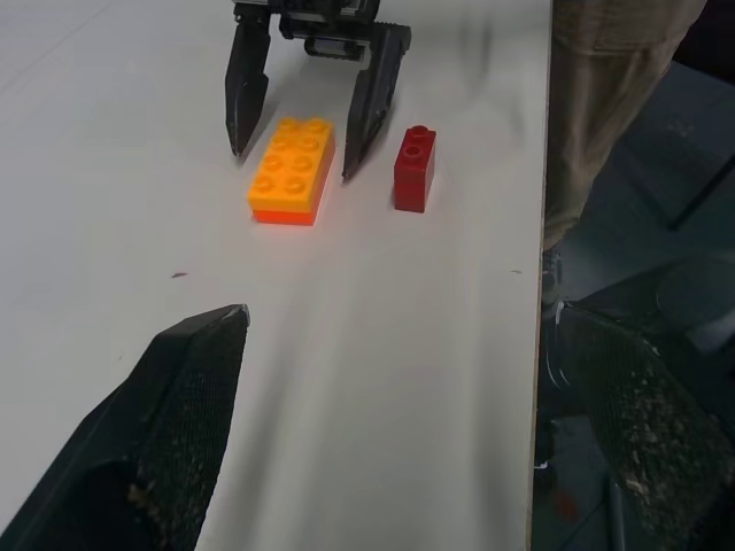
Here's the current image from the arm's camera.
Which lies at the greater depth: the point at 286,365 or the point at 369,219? point at 369,219
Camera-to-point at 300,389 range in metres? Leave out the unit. 0.171
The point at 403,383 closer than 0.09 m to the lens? No.
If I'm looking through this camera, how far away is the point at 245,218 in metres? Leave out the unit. 0.223
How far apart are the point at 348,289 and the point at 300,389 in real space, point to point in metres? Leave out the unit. 0.048
